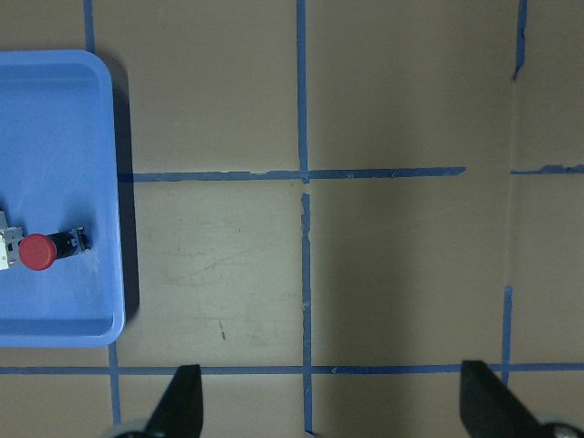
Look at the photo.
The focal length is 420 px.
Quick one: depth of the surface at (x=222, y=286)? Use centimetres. roughly 50.9 cm
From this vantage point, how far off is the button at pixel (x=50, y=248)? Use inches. roughly 17.1 in
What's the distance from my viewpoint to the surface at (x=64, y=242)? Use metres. roughly 0.462 m
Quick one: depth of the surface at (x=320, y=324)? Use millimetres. roughly 512 mm
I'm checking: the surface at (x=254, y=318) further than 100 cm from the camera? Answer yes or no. no
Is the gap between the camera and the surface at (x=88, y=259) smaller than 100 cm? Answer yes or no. yes
